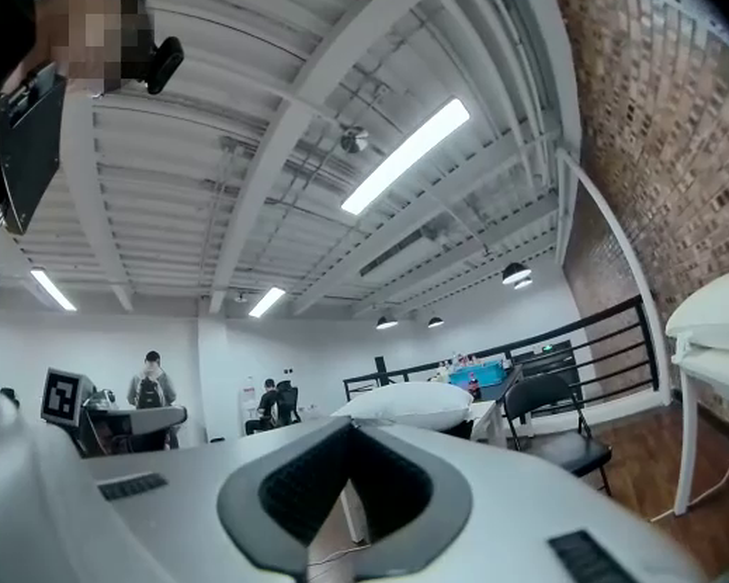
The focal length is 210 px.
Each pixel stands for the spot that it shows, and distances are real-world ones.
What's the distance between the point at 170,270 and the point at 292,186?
8.1 feet
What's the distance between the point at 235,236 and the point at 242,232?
0.4 feet
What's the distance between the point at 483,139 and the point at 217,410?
18.6 feet
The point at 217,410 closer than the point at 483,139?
No
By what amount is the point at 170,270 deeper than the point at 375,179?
3.5 feet
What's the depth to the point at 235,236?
6.7 feet
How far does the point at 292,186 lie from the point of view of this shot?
6.8 feet
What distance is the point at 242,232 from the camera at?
6.6 feet
